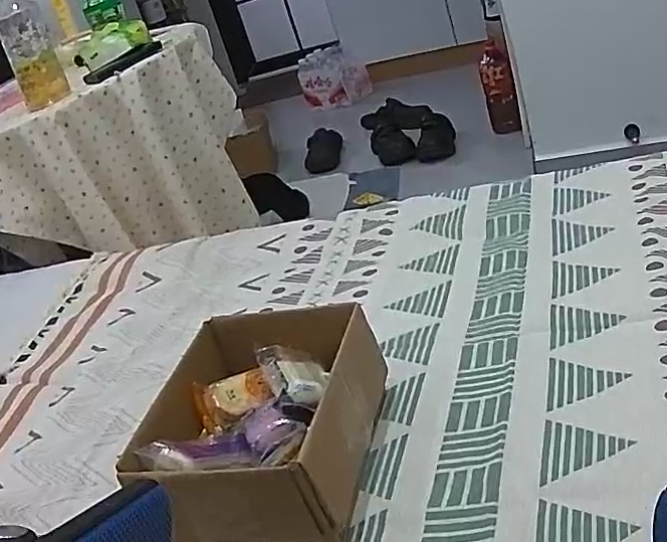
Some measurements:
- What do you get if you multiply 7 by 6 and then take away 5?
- You get 37, because 7 times 6 is 42 and 42 minus 5 is 37.
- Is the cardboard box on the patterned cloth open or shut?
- The cardboard box is open at the top.
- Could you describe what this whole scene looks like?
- This is an indoor room with a large surface in front covered by a white cloth with green, grey and reddish geometric patterns. A cardboard box holding several plastic-wrapped packages sits on it. Behind it are a table with a spotted cloth, some dark shoes on the floor and a tall reddish bottle by a white panel.
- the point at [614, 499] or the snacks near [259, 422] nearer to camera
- The point at [614, 499] is nearer the lens.
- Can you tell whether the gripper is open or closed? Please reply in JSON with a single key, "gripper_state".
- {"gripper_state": "unclear"}
